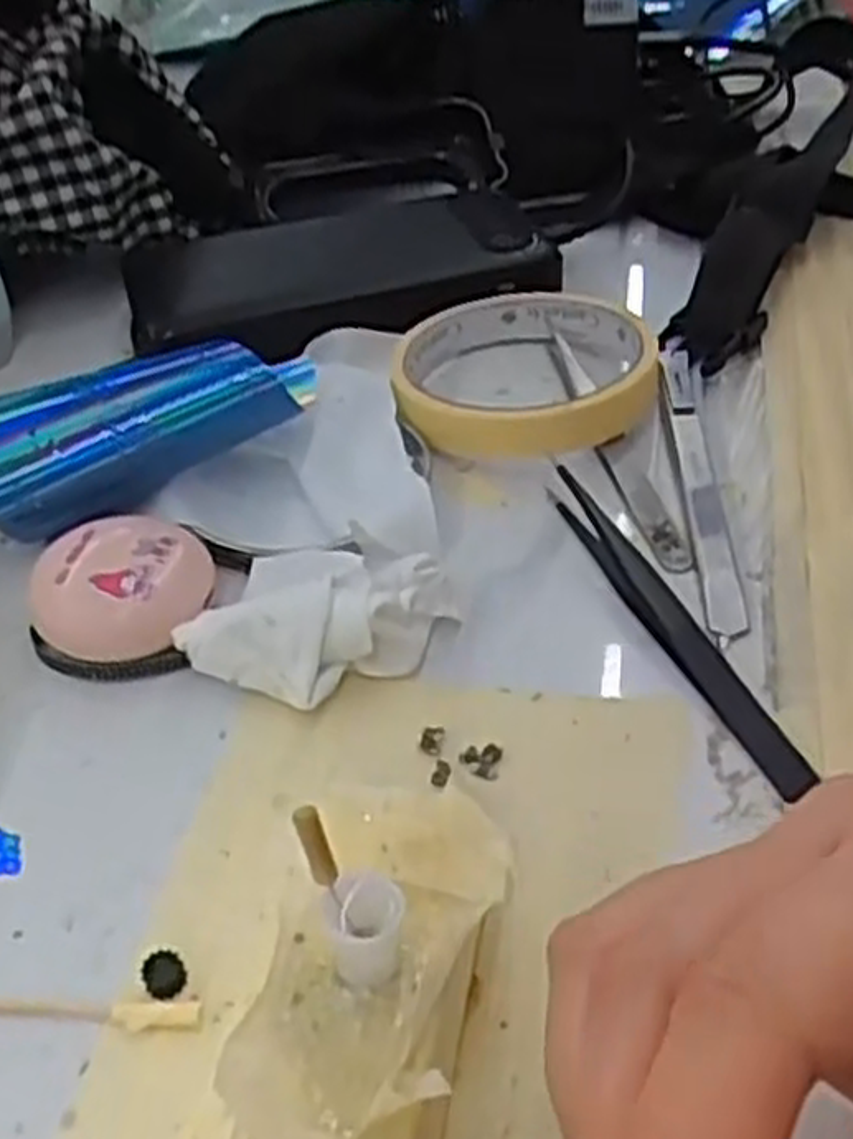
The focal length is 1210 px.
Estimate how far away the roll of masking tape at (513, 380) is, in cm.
40.5
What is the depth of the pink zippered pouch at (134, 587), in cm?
33.1
